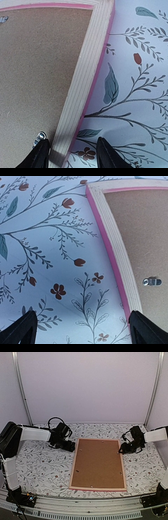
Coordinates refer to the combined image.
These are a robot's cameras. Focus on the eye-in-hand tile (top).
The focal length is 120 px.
From the camera, how far is the rail at pixel (x=86, y=77) (centimetres)?
Answer: Around 9.2 centimetres
Up or down from the gripper's aim in the wrist cam: how far to the rail at pixel (x=86, y=77) (centimetres)?
Answer: Up by 5.2 centimetres
How much must you move, and which ways, to put your fingers on the backing board at pixel (x=18, y=77) (centimetres)?
Answer: Left by 5.8 centimetres / up by 4.2 centimetres / forward by 4.9 centimetres
Which way to the rail at pixel (x=86, y=77) from the tool tip, left or right?
Answer: Right
